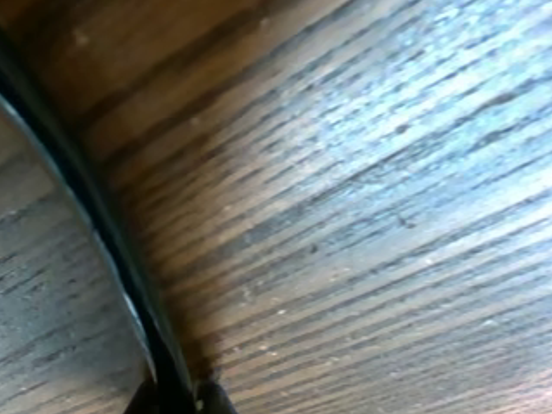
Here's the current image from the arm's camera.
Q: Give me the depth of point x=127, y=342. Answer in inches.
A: About 3 in.
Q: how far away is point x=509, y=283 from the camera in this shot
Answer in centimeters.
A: Looks like 8 cm.
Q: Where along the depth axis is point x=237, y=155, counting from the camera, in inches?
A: It's about 2 in away.
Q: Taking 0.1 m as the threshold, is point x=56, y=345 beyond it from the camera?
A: No
